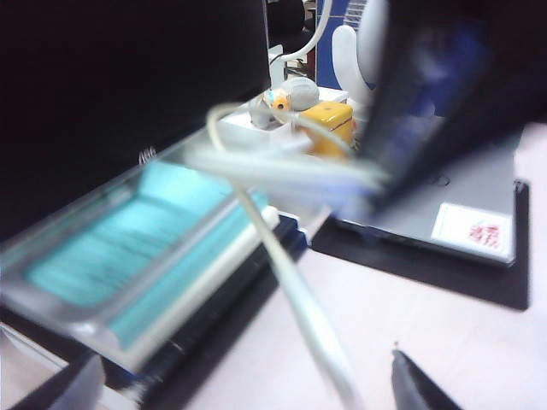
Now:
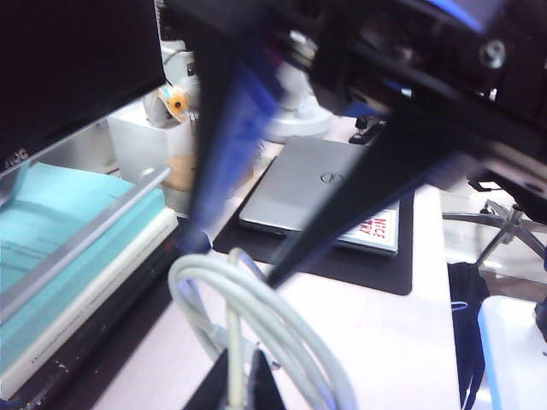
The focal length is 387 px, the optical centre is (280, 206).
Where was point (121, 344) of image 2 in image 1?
[228, 332]
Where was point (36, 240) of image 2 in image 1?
[158, 230]
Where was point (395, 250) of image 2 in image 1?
[509, 261]
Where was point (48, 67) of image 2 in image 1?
[175, 74]
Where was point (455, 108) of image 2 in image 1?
moved
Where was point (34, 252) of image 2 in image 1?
[157, 241]
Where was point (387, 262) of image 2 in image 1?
[500, 274]
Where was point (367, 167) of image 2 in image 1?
moved
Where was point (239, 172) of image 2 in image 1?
moved
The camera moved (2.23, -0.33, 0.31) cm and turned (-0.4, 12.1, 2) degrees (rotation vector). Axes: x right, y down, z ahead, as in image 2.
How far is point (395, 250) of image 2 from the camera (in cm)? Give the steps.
In image 1: (509, 261)
Lens distortion: small
Without the rotation = (509, 261) rotated by (0.4, -12.1, -2) degrees = (411, 247)
Disparity in x = 411 − 395 = 16 px
Pixels from centre = 411 − 280 = 131 px
Depth = (focal length × move right − pixels from centre × move ahead) / disparity = (387 × 2.23 − 131 × 0.31) / 16 = (863.01 − 40.61) / 16 = 822.4 / 16 = 51.4 cm
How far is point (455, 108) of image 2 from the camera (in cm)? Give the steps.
In image 1: it moved, so can't triangulate
Estimated depth ≈ 10.0 cm
